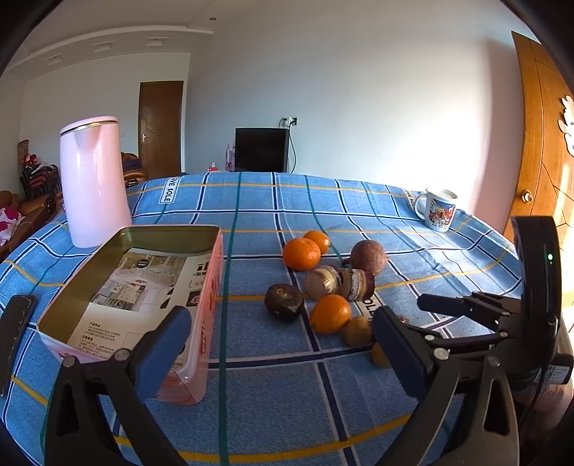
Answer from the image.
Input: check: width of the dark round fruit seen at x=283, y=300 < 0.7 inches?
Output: no
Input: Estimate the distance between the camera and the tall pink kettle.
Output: 9.6 inches
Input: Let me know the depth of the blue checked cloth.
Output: 5.1 inches
